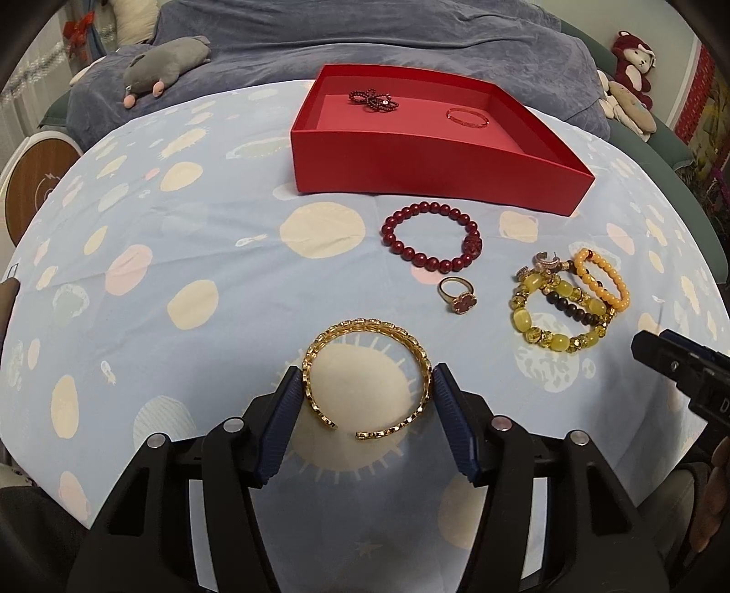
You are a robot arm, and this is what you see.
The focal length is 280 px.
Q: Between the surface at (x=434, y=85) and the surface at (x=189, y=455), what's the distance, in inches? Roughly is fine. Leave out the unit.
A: 17
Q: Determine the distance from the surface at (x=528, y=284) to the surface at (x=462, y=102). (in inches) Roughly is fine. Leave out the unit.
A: 12
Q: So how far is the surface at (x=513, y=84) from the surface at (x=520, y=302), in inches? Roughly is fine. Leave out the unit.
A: 40
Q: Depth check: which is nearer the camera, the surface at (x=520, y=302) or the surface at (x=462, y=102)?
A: surface at (x=520, y=302)
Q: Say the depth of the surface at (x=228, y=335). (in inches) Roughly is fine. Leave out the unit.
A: 5
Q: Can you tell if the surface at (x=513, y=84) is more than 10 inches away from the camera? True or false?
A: True.
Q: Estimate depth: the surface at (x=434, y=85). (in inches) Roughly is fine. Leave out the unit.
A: 12
